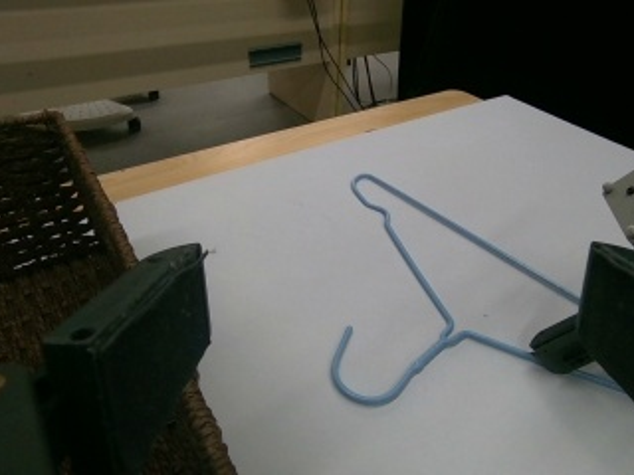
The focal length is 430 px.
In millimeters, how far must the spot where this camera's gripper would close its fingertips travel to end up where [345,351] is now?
197

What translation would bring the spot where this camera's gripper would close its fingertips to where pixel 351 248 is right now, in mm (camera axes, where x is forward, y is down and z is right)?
(267, 2, 13)

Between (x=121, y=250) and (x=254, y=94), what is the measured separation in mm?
2054

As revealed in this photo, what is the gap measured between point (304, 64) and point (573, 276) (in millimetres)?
1474

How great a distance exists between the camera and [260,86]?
2.187m

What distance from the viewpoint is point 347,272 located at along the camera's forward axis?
0.357 m

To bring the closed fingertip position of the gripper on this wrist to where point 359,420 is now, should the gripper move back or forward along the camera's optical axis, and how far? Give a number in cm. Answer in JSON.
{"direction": "forward", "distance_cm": 14.5}

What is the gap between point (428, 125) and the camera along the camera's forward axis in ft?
1.910

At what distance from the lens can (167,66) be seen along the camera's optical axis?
1360mm

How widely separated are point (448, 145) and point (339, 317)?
0.320m

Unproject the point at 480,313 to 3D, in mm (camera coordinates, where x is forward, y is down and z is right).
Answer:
(322, 59, 126)

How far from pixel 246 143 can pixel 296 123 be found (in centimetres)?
135.2

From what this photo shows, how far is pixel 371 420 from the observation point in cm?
25.7

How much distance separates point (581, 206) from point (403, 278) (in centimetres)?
23.5

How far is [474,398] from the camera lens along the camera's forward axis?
0.877ft

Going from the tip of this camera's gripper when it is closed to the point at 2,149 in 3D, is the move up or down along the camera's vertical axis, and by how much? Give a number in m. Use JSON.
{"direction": "up", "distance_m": 0.065}

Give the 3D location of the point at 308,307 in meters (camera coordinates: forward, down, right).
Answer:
(0.326, 0.053, -0.006)

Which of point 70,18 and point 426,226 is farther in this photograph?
point 70,18

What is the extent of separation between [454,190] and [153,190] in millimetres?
323

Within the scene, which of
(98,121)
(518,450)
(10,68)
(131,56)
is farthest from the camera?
(98,121)

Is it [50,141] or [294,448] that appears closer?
[294,448]

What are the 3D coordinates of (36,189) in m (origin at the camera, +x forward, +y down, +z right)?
(0.319, -0.034, -0.198)

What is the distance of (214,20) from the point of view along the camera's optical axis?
137.1 cm

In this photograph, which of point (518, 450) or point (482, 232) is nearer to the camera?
point (518, 450)

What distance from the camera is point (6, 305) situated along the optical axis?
319 mm

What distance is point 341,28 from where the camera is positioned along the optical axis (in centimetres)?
161.7

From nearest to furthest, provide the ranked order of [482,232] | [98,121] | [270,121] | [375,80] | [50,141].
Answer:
[50,141] < [482,232] < [98,121] < [270,121] < [375,80]
